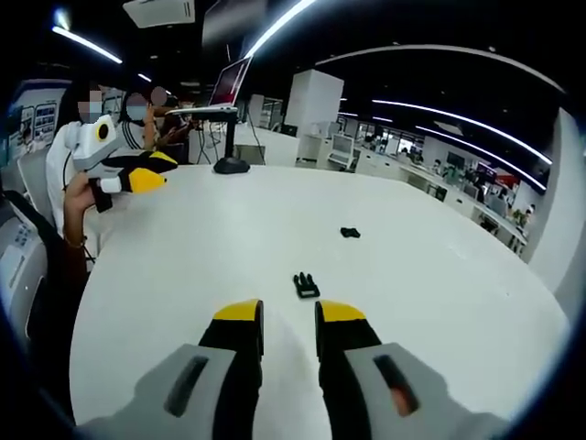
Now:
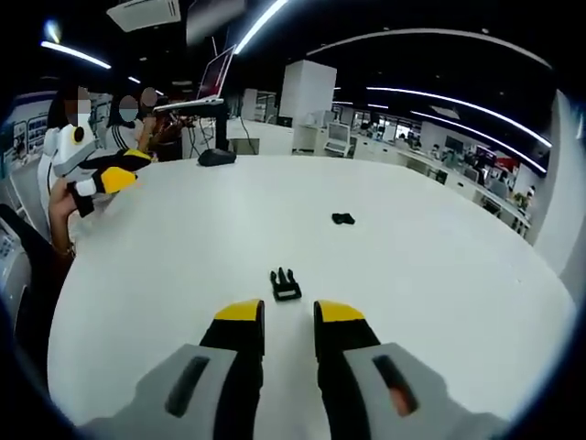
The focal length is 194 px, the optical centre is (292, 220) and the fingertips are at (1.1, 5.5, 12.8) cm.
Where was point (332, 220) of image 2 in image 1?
[341, 233]
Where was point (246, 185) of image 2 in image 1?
[259, 195]
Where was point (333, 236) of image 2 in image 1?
[341, 249]
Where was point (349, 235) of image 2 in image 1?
[355, 247]
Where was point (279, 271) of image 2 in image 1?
[301, 275]
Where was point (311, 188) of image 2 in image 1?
[321, 202]
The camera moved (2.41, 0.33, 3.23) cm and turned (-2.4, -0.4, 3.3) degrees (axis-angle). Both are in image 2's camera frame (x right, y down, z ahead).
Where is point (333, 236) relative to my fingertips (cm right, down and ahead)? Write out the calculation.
In image 1: (341, 249)
Lens distortion: too large to triangulate
Depth by eye: about 22.6 cm
Right of the camera = (x - centre x) * depth / focal length = (333 - 292) * 22.6 / 194 = 4.8 cm
Down from the camera = (y - centre y) * depth / focal length = (236 - 220) * 22.6 / 194 = 1.9 cm
From the fingertips = (right, down, depth) - fingertips = (4.8, 1.9, 22.6) - (1.1, 5.5, 12.8) = (3.7, -3.6, 9.8) cm
Between the fingers? no
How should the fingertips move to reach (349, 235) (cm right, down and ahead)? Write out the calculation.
In image 1: (355, 247)
Lens distortion: small
Without the rotation = (355, 247) rotated by (2.4, 0.4, -3.3) degrees = (357, 235)
Shift in x = 357 - 349 = 8 px, too small to triangulate
Depth by eye: about 23.4 cm
Right of the camera: about 7.1 cm
Down from the camera: about 1.8 cm
From the fingertips = (right, down, depth) - fingertips = (7.1, 1.8, 23.4) - (1.1, 5.5, 12.8) = (6.0, -3.7, 10.6) cm
Between the fingers? no
